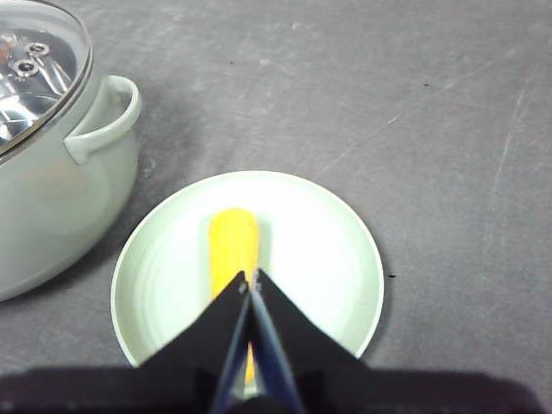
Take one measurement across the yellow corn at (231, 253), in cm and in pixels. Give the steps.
Actual size ≈ 3.6 cm
Edges: (209, 253), (257, 253)
Size in the image = 257 - 209 = 48 px
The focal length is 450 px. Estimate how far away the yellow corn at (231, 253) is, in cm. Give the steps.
Depth = focal length · actual size / size in the image = 450 · 3.6 / 48 = 33.8 cm
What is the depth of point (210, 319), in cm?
9.7
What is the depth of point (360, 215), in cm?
39.2
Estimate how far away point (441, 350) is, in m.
0.313
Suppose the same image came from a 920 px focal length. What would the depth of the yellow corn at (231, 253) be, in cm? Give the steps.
Depth = focal length · actual size / size in the image = 920 · 3.6 / 48 = 69.0 cm
